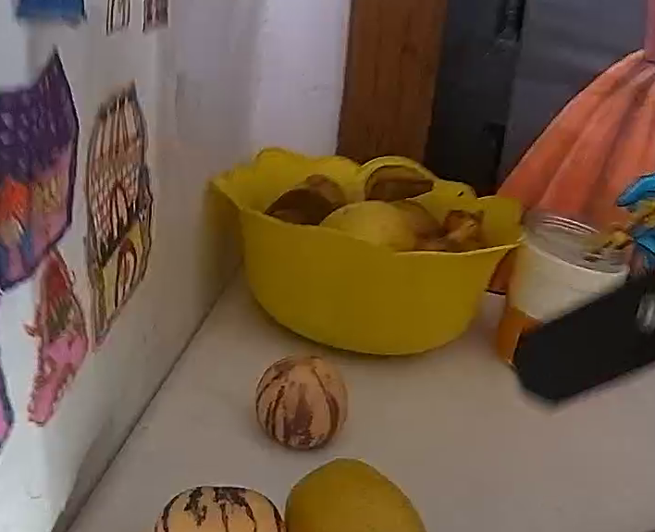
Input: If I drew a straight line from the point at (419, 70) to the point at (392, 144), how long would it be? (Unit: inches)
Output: 2.7in
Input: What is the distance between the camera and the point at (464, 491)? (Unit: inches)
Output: 13.7in
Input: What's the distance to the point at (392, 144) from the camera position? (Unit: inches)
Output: 22.6in
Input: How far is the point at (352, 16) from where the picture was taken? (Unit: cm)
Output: 53.7cm
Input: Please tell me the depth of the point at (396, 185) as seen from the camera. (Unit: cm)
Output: 51.0cm
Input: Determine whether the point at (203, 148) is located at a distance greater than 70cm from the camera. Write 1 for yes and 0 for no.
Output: 0
